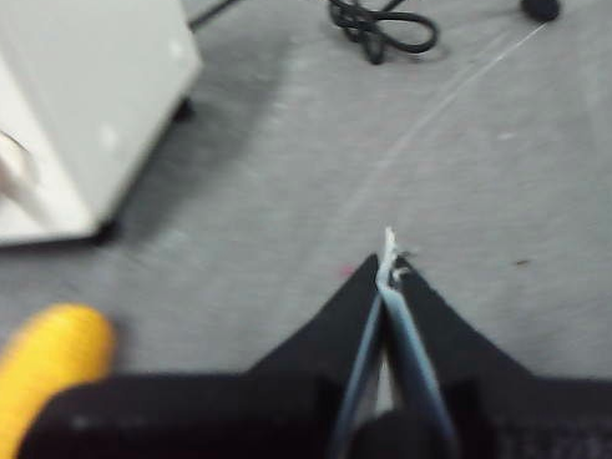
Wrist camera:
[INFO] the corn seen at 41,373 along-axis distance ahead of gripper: 7.0 centimeters
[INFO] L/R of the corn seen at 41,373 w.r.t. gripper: left
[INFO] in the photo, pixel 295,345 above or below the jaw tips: below
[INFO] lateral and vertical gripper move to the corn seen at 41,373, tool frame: left by 14.3 centimeters; down by 9.5 centimeters
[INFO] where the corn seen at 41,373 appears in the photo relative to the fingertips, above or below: below
